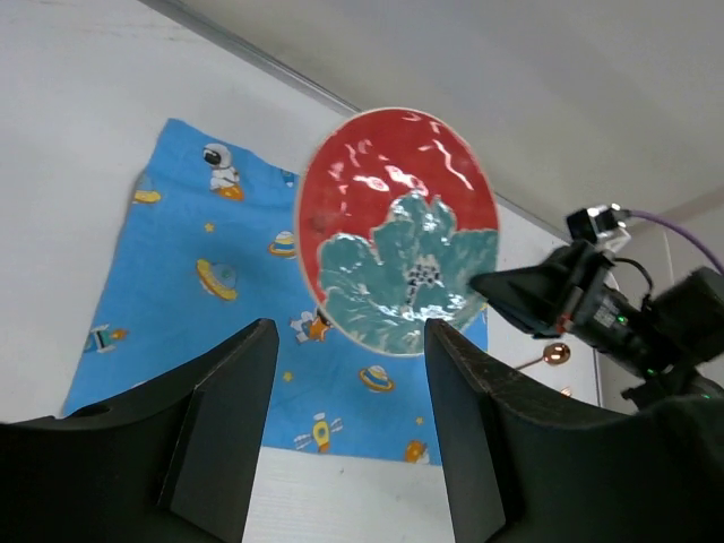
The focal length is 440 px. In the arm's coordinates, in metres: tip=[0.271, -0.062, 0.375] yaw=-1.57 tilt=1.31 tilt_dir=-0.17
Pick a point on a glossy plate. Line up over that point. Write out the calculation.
Glossy plate: at (396, 217)
Spot straight below the gripper: (161, 407)
Error right in the image ≈ 0.141 m
Error up in the image ≈ 0.156 m
Image right, in the arm's axes = (cos(yaw), sin(yaw)) = (cos(-1.57), sin(-1.57)) = (0.001, -1.000)
Image up, in the arm's axes = (-sin(yaw), cos(yaw)) = (1.000, 0.001)
Move = error right × image right + error up × image up = 0.141 × (0.001, -1.000) + 0.156 × (1.000, 0.001) = (0.156, -0.141) m
Goal = tip + move = (0.271, -0.062) + (0.156, -0.141) = (0.427, -0.203) m
Length of the move = √(0.156² + (-0.141)²) = 0.210 m
Lined up before moving (within 0.02 m)? 0.210 ≥ 0.02, so no
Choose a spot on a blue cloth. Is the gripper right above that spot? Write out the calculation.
Blue cloth: at (205, 265)
Spot straight below the gripper: (161, 407)
Error right in the image ≈ 0.022 m
Error up in the image ≈ 0.156 m
Image right, in the arm's axes = (cos(yaw), sin(yaw)) = (cos(-1.57), sin(-1.57)) = (0.001, -1.000)
Image up, in the arm's axes = (-sin(yaw), cos(yaw)) = (1.000, 0.001)
Move = error right × image right + error up × image up = 0.022 × (0.001, -1.000) + 0.156 × (1.000, 0.001) = (0.156, -0.022) m
Goal = tip + move = (0.271, -0.062) + (0.156, -0.022) = (0.427, -0.084) m
Length of the move = √(0.156² + (-0.022)²) = 0.158 m
Lined up (within 0.02 m)? 0.158 ≥ 0.02, so no
